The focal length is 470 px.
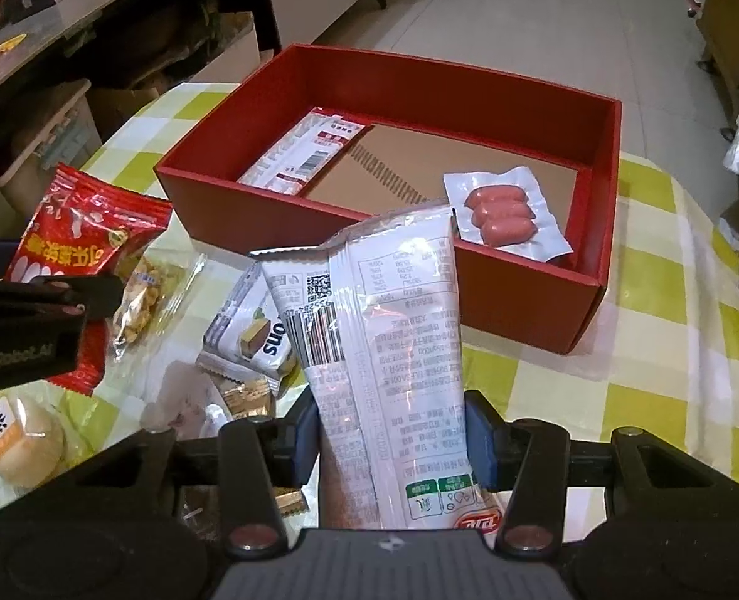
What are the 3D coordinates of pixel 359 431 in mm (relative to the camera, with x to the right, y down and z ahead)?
(-3, 37, 128)

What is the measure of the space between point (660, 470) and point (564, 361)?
0.192m

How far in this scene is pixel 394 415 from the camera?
0.129 meters

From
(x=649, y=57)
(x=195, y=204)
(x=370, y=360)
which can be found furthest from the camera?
(x=649, y=57)

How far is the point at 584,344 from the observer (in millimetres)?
257

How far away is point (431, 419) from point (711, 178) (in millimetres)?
892

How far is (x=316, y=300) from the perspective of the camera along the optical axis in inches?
5.46

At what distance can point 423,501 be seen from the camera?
0.408 ft

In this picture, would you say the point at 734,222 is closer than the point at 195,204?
No

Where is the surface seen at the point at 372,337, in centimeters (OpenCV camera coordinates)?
(0.1, 1.1, 13.4)

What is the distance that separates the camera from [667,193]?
0.328 meters

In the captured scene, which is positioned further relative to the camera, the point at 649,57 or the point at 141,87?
the point at 649,57

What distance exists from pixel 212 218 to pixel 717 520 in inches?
12.10

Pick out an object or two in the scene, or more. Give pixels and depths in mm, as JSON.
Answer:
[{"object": "peanut bag", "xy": [148, 300], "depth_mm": 295}, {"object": "long silver-white snack pack", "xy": [387, 331], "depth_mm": 134}, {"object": "candy bag", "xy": [73, 244], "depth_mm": 177}]

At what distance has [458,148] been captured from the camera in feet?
1.196

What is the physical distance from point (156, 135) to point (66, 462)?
13.05 inches

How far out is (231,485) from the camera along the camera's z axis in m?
0.070

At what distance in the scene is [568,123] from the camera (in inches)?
12.61
